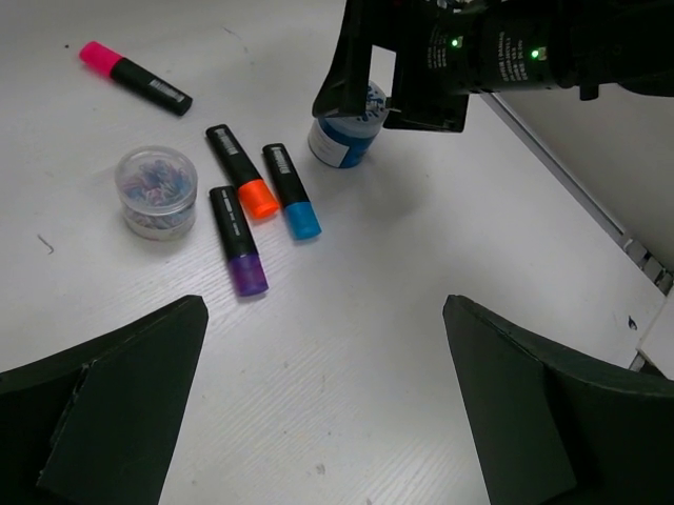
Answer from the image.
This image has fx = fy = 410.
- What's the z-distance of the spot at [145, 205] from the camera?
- 30.9 centimetres
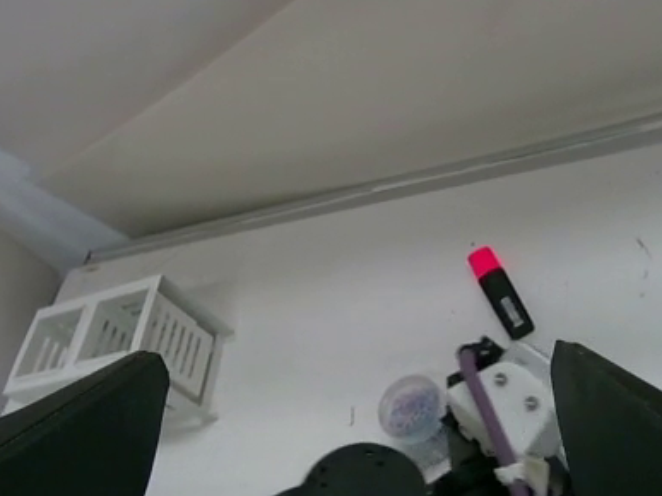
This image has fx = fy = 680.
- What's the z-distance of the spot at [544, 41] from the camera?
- 62.0 centimetres
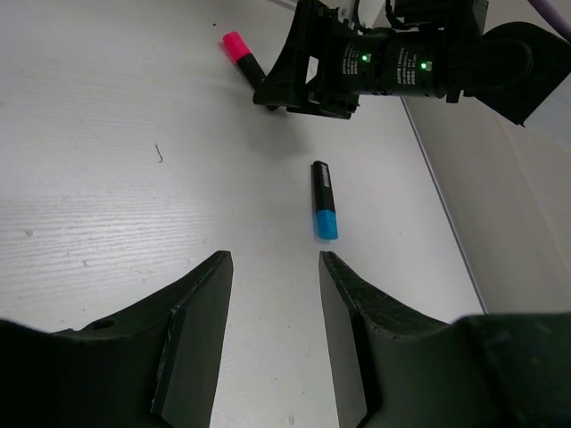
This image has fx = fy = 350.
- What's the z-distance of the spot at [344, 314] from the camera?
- 8.4 centimetres
